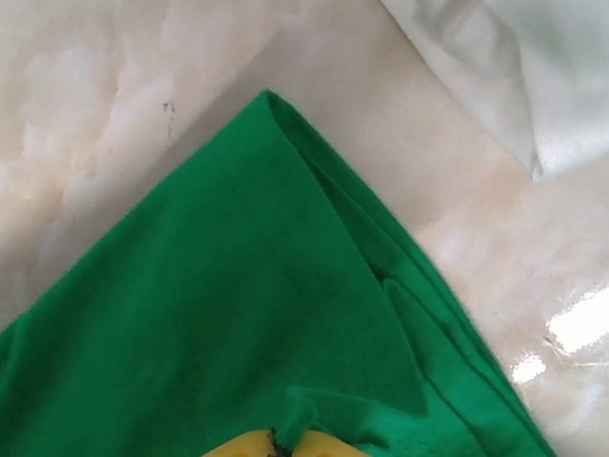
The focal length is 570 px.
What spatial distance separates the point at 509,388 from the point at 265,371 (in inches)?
2.92

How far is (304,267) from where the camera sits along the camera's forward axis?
0.553ft

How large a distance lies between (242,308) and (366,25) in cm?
8.9

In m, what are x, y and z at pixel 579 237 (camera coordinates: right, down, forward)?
(0.077, 0.003, 0.161)

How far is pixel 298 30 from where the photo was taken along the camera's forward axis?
0.159 metres

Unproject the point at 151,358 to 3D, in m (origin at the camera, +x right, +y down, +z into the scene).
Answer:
(-0.050, 0.042, 0.179)

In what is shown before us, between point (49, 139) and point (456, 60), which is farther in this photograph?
point (49, 139)

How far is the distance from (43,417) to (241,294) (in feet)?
0.280

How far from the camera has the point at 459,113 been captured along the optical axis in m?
0.158

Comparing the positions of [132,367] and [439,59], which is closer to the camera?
[439,59]

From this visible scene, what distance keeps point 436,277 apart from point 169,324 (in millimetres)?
84

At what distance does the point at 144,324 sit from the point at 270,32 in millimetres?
97

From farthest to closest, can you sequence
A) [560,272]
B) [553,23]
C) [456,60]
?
[560,272] → [456,60] → [553,23]

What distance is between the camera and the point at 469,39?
0.423ft

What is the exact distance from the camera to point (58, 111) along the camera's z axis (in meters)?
0.173

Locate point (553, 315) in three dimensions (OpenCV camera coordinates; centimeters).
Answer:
(7.3, 2.6, 16.7)

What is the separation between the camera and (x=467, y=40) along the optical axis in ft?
0.424

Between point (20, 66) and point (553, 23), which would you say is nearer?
point (553, 23)

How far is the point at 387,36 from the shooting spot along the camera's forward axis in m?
0.156

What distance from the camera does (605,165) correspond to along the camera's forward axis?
156 mm

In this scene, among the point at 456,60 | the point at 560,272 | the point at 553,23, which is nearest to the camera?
the point at 553,23

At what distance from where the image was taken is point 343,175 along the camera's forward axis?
164mm
